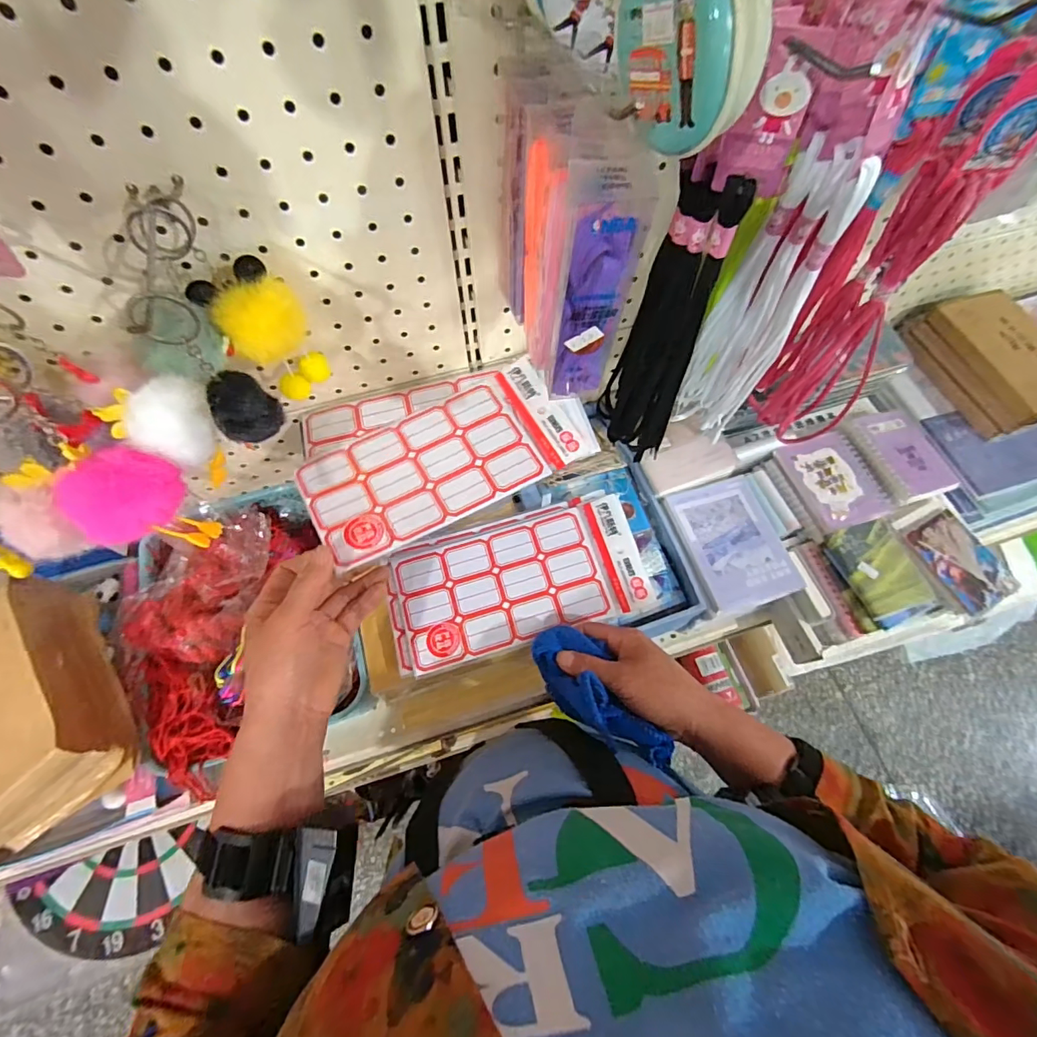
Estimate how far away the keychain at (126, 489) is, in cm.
29.9
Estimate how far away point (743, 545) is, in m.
0.542
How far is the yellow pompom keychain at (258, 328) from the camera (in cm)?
35.5
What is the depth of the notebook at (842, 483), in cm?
57.4
